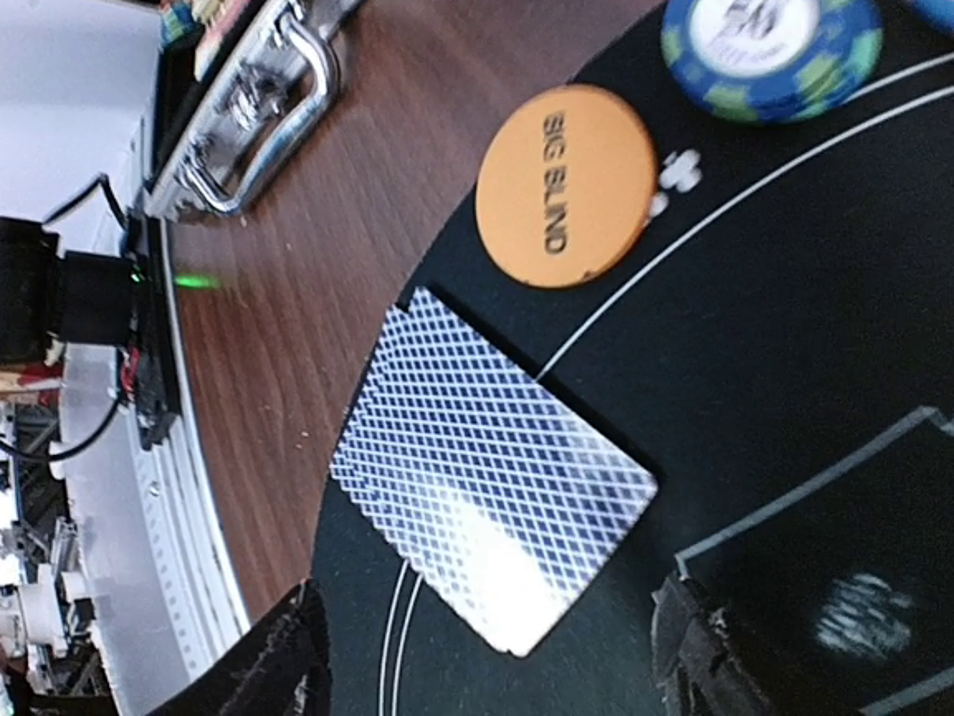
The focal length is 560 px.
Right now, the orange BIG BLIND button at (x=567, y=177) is 94mm from the gripper tips.
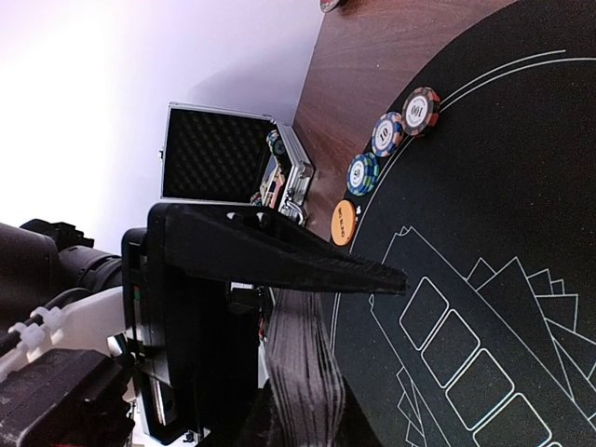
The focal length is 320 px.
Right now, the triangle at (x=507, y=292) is 122mm from the gripper tips.
